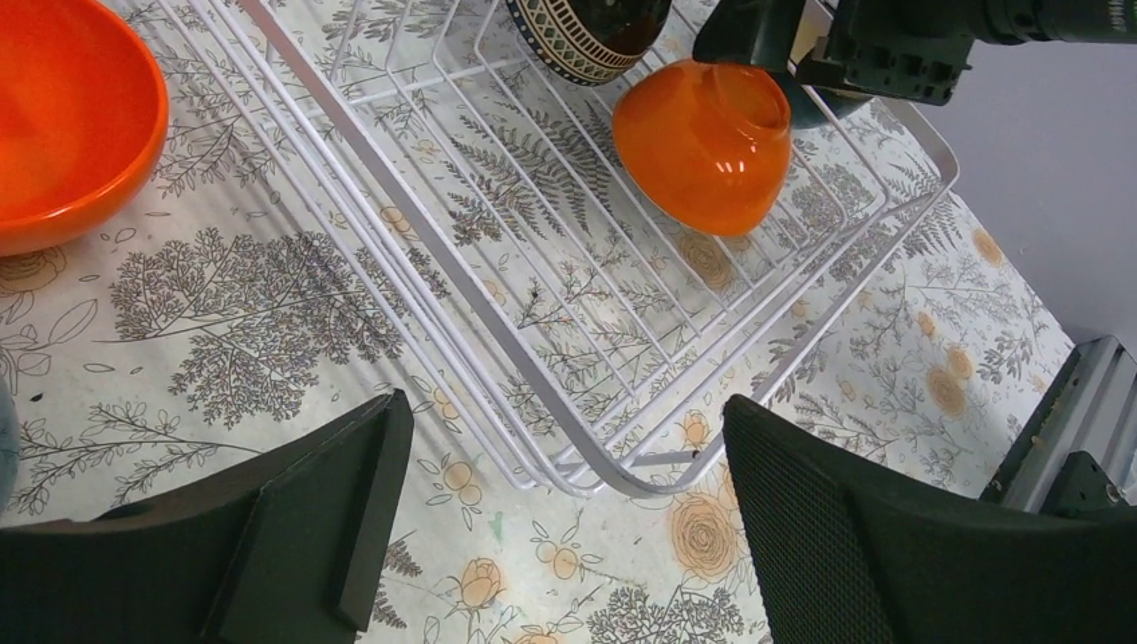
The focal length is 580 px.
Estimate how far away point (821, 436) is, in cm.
35.2
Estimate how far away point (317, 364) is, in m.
0.24
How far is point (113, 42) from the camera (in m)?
0.21
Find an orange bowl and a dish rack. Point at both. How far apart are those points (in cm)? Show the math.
Orange bowl: at (700, 121), depth ≈ 30.8 cm
Dish rack: at (385, 99), depth ≈ 31.5 cm
Difference in the image plane ≈ 17.2 cm
Depth difference = 31.5 − 30.8 = 0.7 cm
Total distance = √(difference in the image plane² + depth difference²) = √(17.2² + 0.7²) = 17.2 cm
